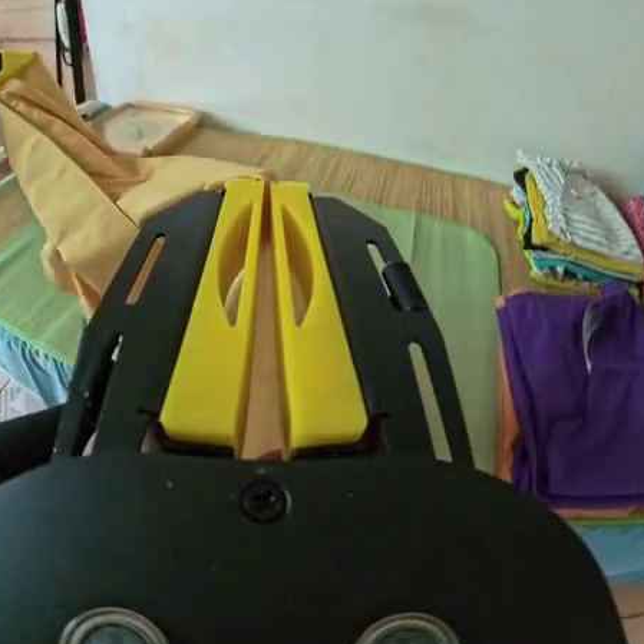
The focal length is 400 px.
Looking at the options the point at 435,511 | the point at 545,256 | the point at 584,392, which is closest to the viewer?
the point at 435,511

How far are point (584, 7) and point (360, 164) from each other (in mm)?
926

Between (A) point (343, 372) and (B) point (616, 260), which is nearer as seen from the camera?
(A) point (343, 372)

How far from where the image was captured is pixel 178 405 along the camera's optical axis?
67 mm

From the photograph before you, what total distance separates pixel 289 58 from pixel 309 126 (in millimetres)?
275

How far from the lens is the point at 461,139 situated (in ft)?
4.139

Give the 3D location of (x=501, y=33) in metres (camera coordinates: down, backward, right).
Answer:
(-0.817, -0.952, 0.589)

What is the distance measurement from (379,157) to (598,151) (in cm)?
79.9

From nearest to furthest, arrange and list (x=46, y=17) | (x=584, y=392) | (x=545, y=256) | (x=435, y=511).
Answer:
(x=435, y=511), (x=584, y=392), (x=545, y=256), (x=46, y=17)

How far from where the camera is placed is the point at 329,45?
113.1cm

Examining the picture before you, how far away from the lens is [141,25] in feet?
4.000

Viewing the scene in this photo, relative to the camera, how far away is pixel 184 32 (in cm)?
120.8

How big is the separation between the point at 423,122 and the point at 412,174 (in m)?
0.188

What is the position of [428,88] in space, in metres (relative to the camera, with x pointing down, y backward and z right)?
(-0.742, -1.159, 0.378)

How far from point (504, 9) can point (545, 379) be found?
1023 mm

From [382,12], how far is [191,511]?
1379 mm

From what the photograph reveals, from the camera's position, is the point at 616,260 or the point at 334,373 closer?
the point at 334,373

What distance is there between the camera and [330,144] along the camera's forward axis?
1419mm

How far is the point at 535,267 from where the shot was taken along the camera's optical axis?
103.8cm

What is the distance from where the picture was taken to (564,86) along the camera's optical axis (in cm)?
100.9

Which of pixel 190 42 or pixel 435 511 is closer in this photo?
pixel 435 511

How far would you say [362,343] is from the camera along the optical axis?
0.079 metres

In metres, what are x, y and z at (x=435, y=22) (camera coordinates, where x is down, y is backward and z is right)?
(-0.883, -0.985, 0.389)
